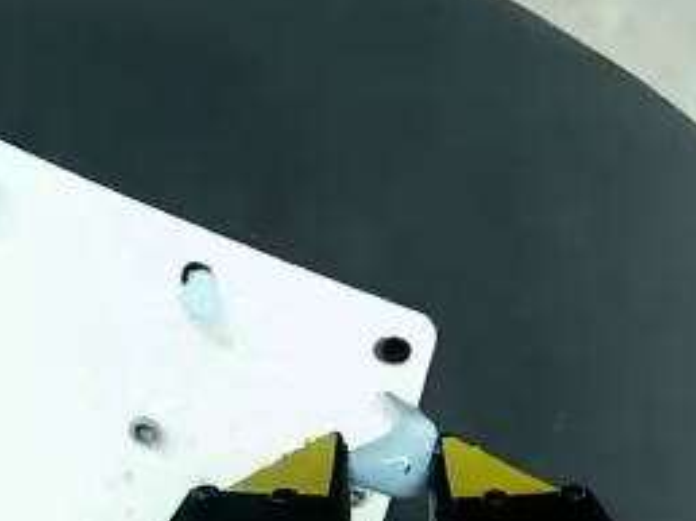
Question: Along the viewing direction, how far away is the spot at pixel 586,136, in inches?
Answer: 11.5in

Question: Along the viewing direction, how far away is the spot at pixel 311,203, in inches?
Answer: 9.3in

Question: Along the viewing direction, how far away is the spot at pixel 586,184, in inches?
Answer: 11.3in

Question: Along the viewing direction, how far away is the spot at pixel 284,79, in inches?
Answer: 9.5in

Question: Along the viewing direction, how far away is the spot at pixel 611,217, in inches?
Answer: 11.4in

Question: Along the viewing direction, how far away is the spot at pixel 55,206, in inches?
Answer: 7.7in

